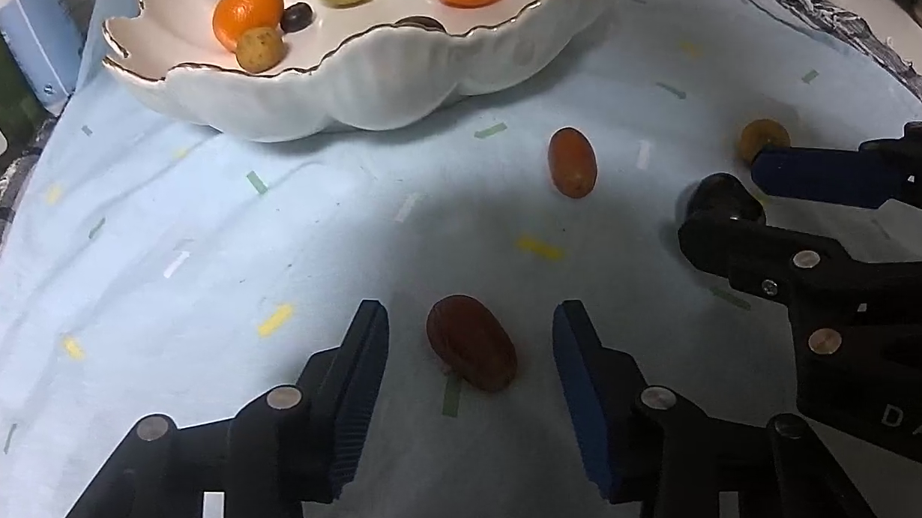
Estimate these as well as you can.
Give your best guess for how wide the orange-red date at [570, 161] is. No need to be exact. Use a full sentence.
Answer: To grasp the orange-red date at [570, 161], the gripper must open about 0.02m.
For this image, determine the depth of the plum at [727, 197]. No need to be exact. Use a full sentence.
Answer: The camera's distance to the plum at [727, 197] comes out to 0.14m.
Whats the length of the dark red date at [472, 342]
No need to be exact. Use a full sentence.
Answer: The span of the dark red date at [472, 342] along its longest direction is 0.03m.
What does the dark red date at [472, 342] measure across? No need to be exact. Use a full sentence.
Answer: The real-world width of the dark red date at [472, 342] is close to 0.02m.
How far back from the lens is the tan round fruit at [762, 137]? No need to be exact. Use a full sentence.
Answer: The depth of the tan round fruit at [762, 137] is 0.16m.
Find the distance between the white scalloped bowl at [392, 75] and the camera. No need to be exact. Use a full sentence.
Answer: The range from the camera to the white scalloped bowl at [392, 75] is 0.13m.
